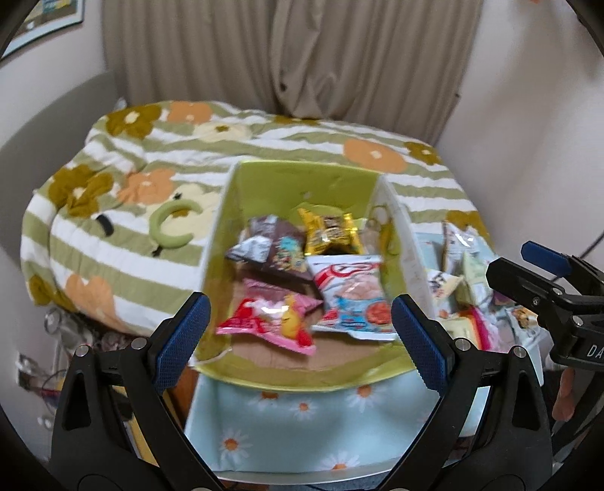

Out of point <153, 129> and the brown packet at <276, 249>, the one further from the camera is point <153, 129>.
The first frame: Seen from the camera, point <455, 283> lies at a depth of 31.3 cm.
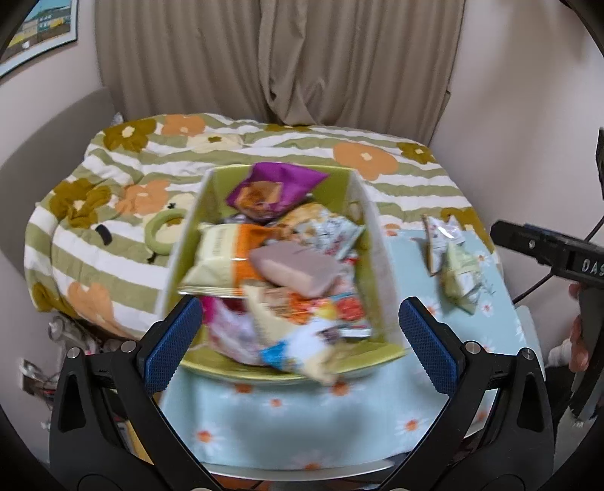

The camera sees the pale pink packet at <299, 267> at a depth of 25.3 cm.
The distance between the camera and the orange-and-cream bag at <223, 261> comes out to 24.8 cm.
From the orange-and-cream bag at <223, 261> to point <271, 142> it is 95.1 cm.
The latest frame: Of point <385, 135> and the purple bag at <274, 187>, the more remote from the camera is point <385, 135>.
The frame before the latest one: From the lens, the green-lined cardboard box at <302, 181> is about 40.1 cm away.
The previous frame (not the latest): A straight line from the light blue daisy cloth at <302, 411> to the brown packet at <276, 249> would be 23.7 cm long.
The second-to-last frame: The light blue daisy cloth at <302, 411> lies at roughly 24.9 cm from the camera.
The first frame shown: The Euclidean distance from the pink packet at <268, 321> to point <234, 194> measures 20.3 cm.
